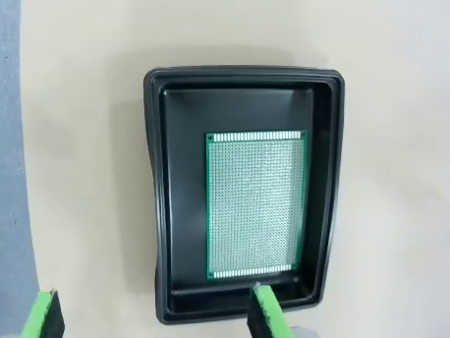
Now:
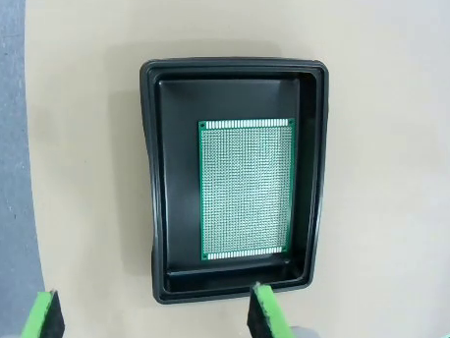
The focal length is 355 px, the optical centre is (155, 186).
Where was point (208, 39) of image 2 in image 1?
[217, 45]
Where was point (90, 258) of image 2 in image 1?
[90, 276]
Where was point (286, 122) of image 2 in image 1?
[298, 134]
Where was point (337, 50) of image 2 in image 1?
[351, 58]
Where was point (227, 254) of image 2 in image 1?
[234, 273]
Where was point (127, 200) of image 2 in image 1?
[129, 217]
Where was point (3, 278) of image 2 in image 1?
[3, 284]
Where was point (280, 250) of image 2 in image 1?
[289, 267]
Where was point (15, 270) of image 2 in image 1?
[15, 276]
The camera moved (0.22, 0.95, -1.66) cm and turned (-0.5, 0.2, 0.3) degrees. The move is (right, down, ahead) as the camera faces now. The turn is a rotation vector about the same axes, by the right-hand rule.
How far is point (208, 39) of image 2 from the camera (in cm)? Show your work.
In image 1: (217, 45)
Lens distortion: too large to triangulate
Depth ≈ 25.3 cm
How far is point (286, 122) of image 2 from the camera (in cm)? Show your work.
In image 1: (298, 134)
Lens distortion: too large to triangulate
Depth ≈ 27.1 cm
